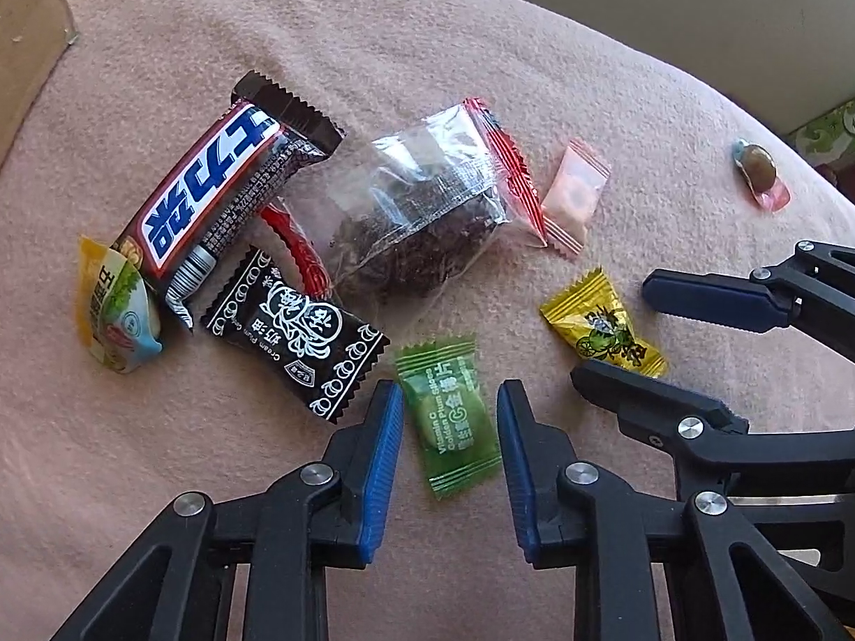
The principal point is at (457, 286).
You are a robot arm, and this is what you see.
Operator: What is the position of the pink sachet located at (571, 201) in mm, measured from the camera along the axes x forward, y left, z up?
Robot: [150, -43, 29]
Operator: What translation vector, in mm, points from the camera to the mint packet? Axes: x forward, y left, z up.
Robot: [124, 4, -30]
